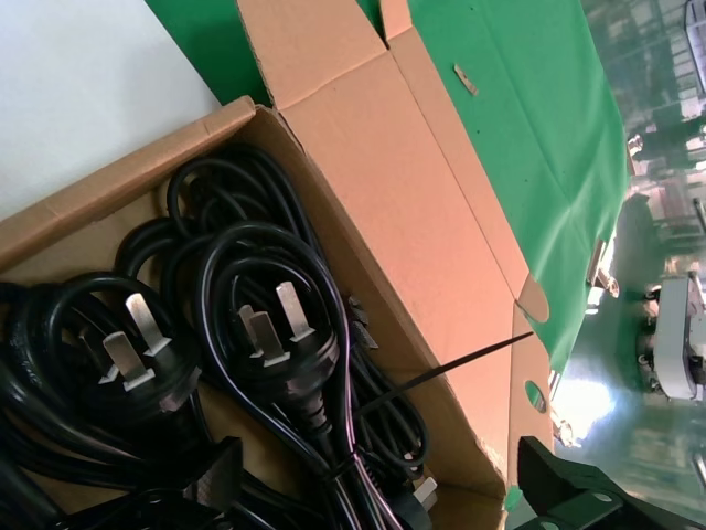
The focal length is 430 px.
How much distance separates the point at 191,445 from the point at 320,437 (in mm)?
52

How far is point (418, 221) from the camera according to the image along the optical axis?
0.296 metres

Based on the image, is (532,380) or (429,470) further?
(532,380)

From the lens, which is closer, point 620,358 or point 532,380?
point 532,380

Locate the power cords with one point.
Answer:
(266,332)

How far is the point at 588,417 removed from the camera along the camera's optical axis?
99.69 inches

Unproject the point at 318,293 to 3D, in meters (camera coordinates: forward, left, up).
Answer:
(0.166, 0.014, -0.010)

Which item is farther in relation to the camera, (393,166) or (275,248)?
(393,166)

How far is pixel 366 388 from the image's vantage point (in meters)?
0.206

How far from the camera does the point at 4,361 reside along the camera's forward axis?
0.419 ft

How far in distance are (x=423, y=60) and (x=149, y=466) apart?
315 mm

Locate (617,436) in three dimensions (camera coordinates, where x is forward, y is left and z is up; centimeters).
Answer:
(274.5, -168.0, -108.6)

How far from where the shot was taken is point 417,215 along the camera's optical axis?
29.6 centimetres

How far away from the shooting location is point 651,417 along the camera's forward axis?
10.237ft

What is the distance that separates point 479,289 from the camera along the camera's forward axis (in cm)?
33.7

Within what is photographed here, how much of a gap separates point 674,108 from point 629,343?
10.047ft

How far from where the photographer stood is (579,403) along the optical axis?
248.0 centimetres

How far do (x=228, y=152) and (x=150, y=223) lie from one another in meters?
0.043
